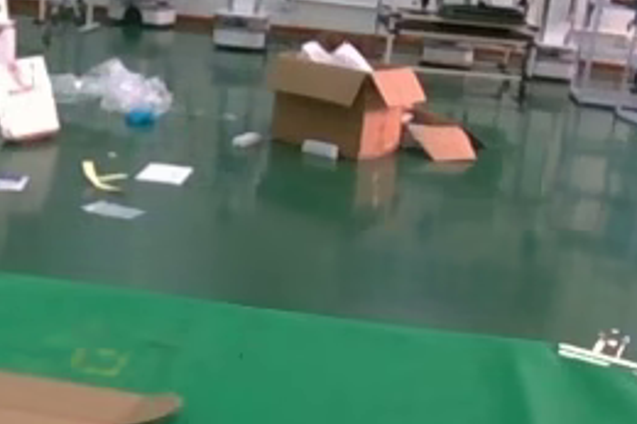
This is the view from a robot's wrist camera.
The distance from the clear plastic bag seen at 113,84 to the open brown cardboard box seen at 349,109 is fifty-four inches.
